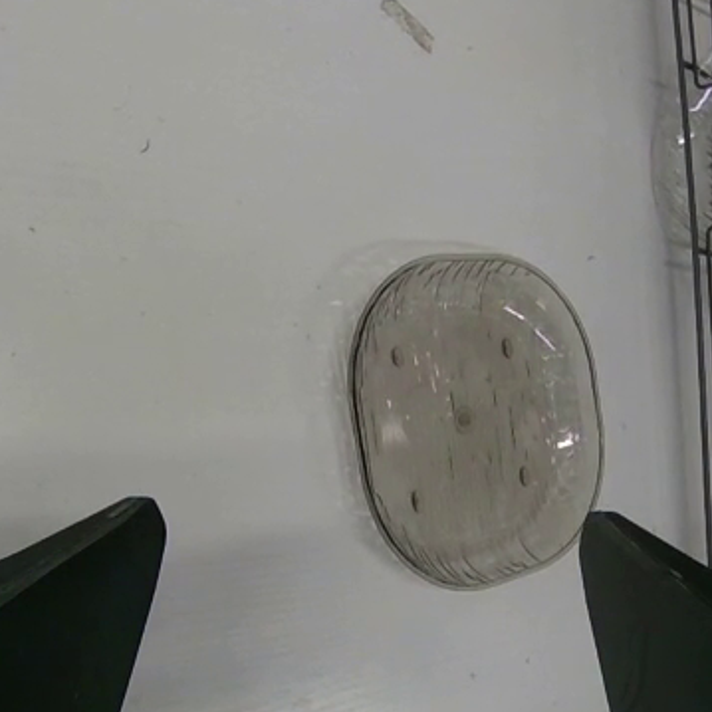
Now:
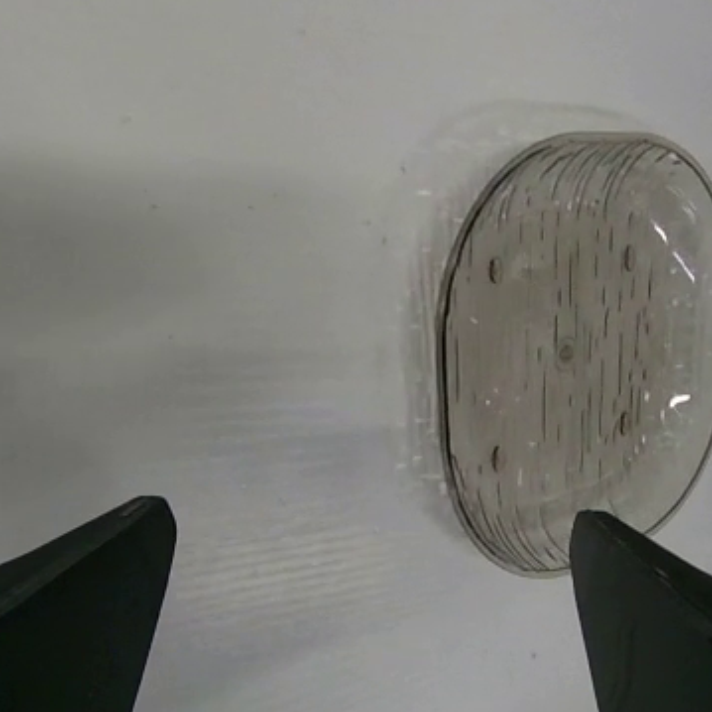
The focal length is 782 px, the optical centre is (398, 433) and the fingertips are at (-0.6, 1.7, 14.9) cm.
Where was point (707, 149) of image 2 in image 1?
[554, 267]
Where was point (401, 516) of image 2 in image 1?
[340, 545]
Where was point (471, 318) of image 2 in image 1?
[381, 391]
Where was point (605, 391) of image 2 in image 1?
[503, 450]
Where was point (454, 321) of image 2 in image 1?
[368, 392]
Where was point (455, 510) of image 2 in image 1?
[386, 542]
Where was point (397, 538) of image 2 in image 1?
[340, 562]
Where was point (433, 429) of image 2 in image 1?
[358, 475]
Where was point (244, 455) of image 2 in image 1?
[209, 490]
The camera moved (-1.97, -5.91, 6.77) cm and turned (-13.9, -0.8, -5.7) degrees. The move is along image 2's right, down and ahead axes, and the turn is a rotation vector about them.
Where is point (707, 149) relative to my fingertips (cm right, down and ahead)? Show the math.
Same point in image 1: (554, 267)
Lens distortion: small
Without the rotation = (554, 267) rotated by (13.9, 0.8, 5.7) degrees = (606, 72)
Shift in x = 606 - 707 = -101 px
Pixels from centre = 606 - 398 = 208 px
Depth = (focal length * move right - pixels from centre * move ahead) / shift = (782 * (-1.97) - 208 * 6.77) / (-101) = (-1540.54 - 1408.16) / (-101) = -2948.7 / (-101) = 29.2 cm
Right of the camera = (x - centre x) * depth / focal length = (707 - 398) * 29.2 / 782 = 11.5 cm
Down from the camera = (y - centre y) * depth / focal length = (149 - 433) * 29.2 / 782 = -10.6 cm
From the fingertips = (right, down, depth) - fingertips = (11.5, -10.6, 29.2) - (-0.6, 1.7, 14.9) = (12.1, -12.3, 14.3) cm
Is that point where the fingertips would close? no
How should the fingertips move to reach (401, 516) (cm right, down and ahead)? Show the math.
Same point in image 1: (340, 545)
Lens distortion: small
Without the rotation = (340, 545) rotated by (13.9, 0.8, 5.7) degrees = (350, 349)
Shift in y = 349 - 516 = -167 px
Pixels from centre = 349 - 433 = -84 px
Depth = (focal length * move down - pixels from centre * move ahead) / shift = (782 * (-5.91) - (-84) * 6.77) / (-167) = (-4621.62 - (-568.68)) / (-167) = -4052.94 / (-167) = 24.3 cm
Right of the camera = (x - centre x) * depth / focal length = (401 - 398) * 24.3 / 782 = 0.1 cm
Down from the camera = (y - centre y) * depth / focal length = (516 - 433) * 24.3 / 782 = 2.6 cm
From the fingertips = (right, down, depth) - fingertips = (0.1, 2.6, 24.3) - (-0.6, 1.7, 14.9) = (0.7, 0.9, 9.4) cm
Is that point where the fingertips would close? no
